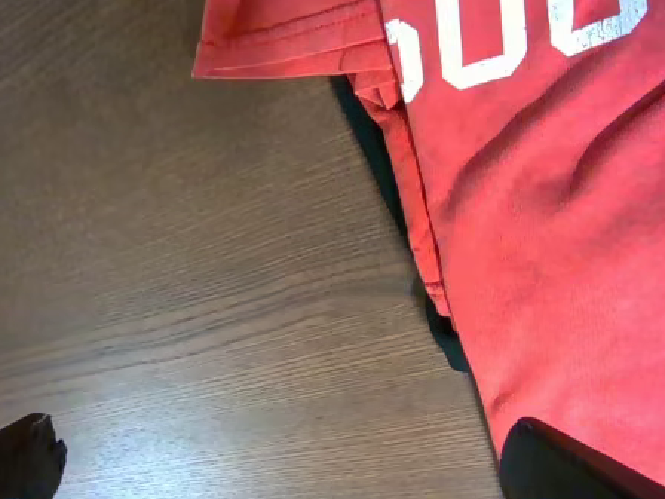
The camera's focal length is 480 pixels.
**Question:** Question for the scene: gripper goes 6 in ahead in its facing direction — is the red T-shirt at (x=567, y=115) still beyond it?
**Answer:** No.

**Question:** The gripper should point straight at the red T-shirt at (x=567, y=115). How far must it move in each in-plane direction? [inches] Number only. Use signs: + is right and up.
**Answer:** 3.9, 2.0

